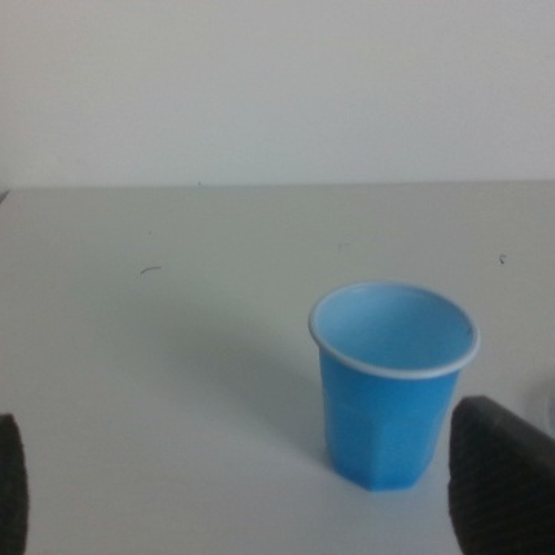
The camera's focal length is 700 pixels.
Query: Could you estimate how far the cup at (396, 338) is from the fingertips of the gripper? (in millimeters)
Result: The gap is 251mm.
